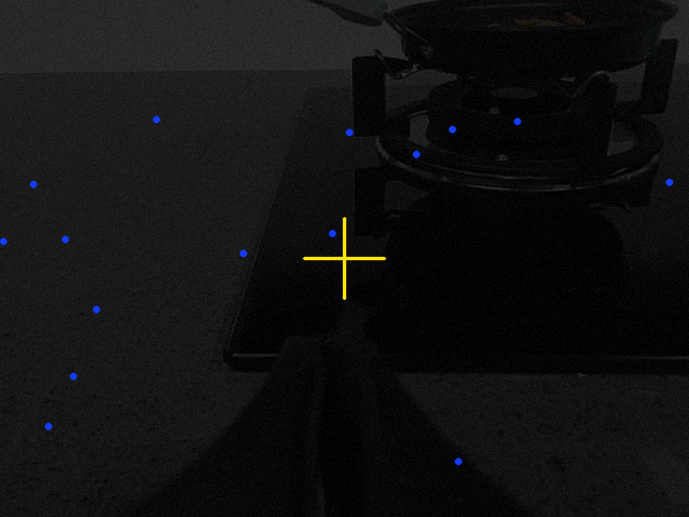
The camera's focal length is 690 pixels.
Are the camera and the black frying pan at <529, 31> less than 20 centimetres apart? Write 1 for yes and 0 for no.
0
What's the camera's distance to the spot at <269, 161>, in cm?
~45.4 centimetres.
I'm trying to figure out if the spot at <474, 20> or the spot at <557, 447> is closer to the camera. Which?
The spot at <557, 447>.
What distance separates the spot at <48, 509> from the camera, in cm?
~19.7 centimetres.
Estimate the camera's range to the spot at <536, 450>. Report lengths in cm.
~21.3 centimetres.
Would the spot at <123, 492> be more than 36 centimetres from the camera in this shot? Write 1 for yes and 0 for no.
0
